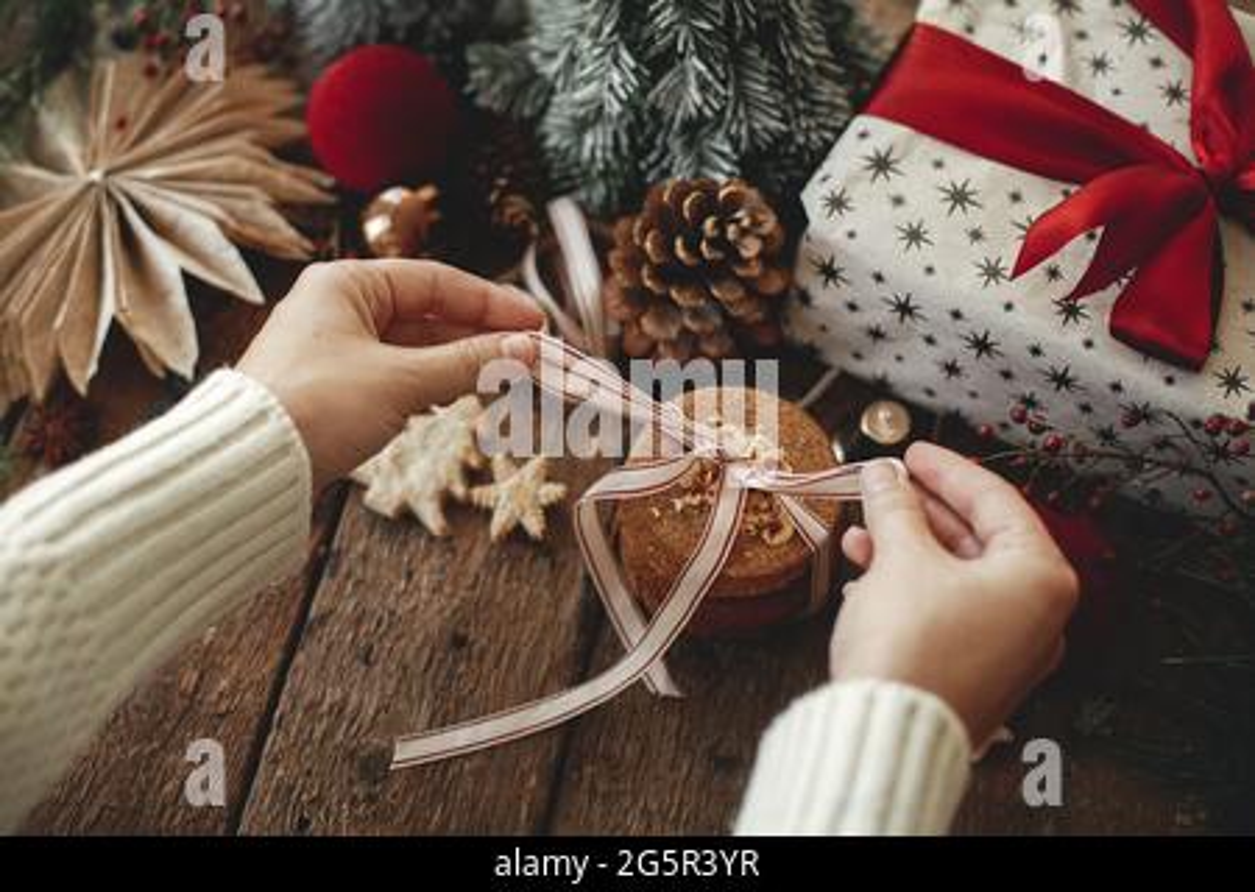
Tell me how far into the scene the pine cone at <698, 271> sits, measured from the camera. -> about 89.0 centimetres
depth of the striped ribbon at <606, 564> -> about 86.6 centimetres
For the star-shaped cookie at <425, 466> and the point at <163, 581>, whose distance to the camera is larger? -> the star-shaped cookie at <425, 466>
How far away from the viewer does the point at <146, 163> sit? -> about 94.6 centimetres
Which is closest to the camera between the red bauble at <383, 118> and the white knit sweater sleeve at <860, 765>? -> the white knit sweater sleeve
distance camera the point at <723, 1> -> about 87.8 centimetres
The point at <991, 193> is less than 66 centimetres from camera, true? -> no
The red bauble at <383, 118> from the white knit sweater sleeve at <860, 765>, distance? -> about 43.0 centimetres
